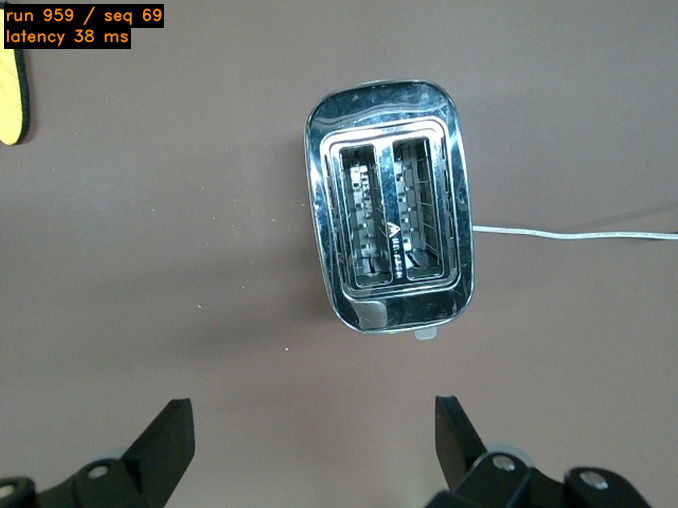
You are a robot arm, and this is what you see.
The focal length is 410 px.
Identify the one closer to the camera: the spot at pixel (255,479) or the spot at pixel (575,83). The spot at pixel (575,83)
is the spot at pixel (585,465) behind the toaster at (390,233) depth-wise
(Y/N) Y
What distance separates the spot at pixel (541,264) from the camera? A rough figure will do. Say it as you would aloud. Fifty-nine centimetres
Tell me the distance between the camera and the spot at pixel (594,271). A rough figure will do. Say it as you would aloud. Fifty-nine centimetres
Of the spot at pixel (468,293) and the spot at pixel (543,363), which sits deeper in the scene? The spot at pixel (543,363)
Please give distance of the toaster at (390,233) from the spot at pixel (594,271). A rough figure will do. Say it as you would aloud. Thirty-six centimetres
